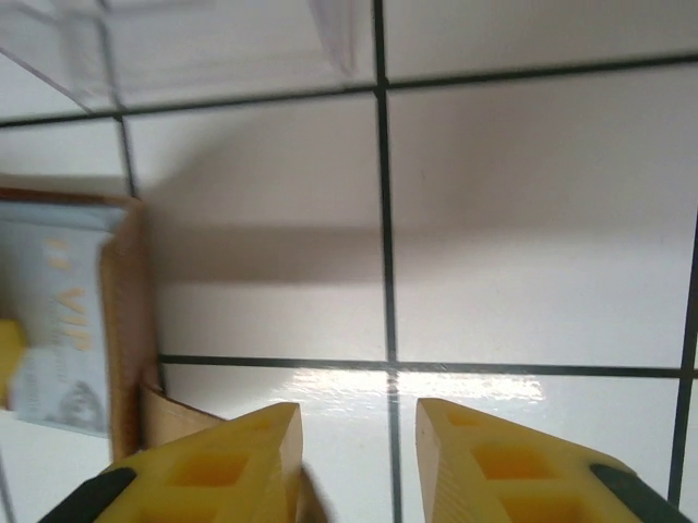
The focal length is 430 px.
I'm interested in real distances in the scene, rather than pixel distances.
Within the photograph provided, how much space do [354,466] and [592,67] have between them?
0.167 meters

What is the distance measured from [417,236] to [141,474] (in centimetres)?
11.2

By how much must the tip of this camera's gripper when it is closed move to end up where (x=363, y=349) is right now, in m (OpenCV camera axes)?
(0.004, -0.003, 0.071)

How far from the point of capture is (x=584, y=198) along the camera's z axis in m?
0.139

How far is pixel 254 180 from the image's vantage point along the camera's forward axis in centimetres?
15.8

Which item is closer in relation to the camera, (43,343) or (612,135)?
(612,135)

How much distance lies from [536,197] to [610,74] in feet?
0.137

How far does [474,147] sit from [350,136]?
42 millimetres

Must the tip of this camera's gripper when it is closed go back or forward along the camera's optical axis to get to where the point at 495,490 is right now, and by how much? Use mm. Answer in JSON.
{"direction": "back", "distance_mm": 36}

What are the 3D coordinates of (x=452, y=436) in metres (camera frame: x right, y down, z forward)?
(0.017, 0.029, 0.072)

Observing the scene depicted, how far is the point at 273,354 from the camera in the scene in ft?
0.563

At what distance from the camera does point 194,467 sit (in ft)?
0.229

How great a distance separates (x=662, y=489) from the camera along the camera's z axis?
154mm

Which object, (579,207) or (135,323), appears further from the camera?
(135,323)

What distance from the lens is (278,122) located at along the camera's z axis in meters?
0.152

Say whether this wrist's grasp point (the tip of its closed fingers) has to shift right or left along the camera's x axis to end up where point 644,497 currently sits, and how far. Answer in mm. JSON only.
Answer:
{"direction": "right", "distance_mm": 36}

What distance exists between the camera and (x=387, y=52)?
140mm

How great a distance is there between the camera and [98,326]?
16.9 centimetres

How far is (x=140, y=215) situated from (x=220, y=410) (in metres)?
0.087

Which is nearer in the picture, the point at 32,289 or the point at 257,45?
the point at 257,45

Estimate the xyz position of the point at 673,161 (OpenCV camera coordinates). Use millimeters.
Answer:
(100, -32, 132)

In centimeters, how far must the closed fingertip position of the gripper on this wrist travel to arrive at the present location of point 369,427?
8.3

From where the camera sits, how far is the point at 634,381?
14.8 centimetres

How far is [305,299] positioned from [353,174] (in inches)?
1.96

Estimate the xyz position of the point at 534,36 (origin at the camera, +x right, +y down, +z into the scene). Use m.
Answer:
(0.057, -0.071, 0.131)
